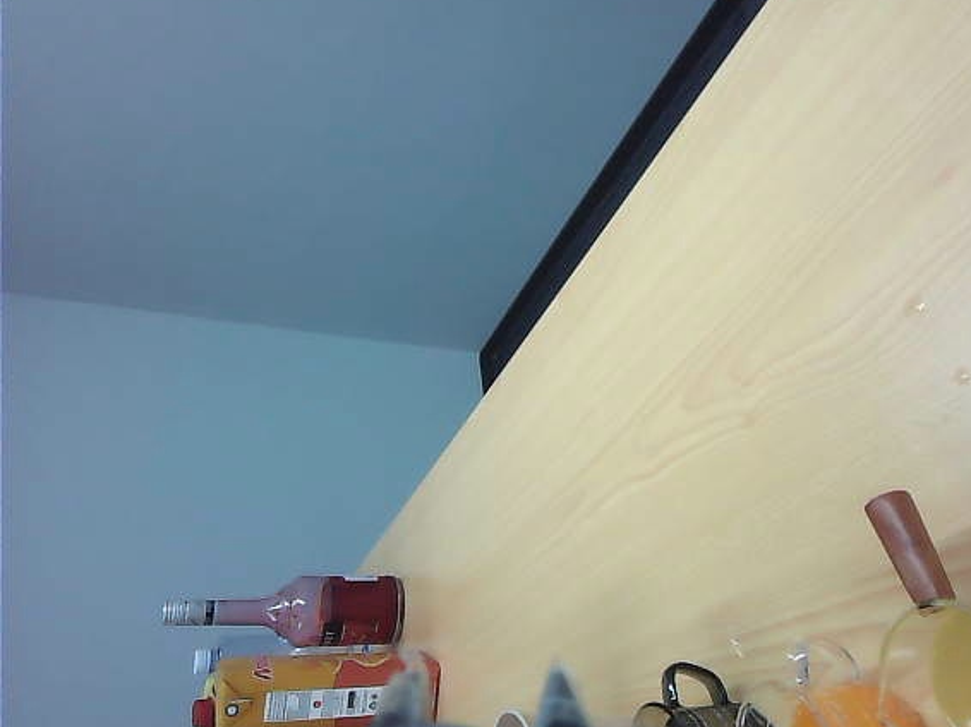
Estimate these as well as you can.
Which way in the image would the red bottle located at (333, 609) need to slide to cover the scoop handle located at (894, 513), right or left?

right

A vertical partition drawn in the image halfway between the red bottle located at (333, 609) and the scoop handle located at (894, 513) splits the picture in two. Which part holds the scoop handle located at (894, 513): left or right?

right

